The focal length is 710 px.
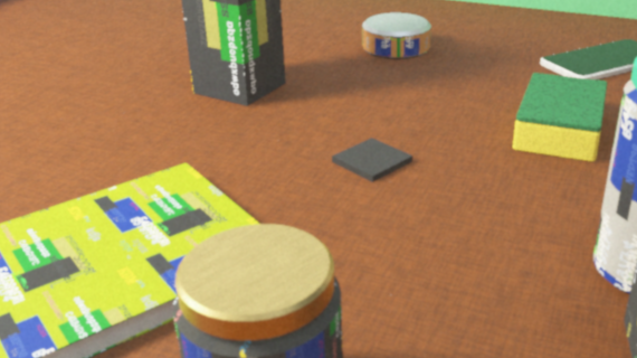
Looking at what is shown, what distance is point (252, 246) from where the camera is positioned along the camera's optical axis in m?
0.36

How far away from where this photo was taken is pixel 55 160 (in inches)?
25.77

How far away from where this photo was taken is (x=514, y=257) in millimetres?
500

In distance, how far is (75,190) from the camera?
0.61m

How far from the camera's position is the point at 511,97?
2.441ft

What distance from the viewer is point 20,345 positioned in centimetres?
42.3

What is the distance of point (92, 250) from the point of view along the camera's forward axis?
0.50 m

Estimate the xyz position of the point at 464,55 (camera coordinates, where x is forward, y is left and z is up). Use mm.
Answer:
(860, -180, 153)

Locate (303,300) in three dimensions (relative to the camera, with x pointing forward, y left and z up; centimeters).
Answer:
(32.3, 0.7, -5.5)

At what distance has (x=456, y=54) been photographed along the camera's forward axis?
86.4cm

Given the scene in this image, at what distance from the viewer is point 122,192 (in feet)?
1.86
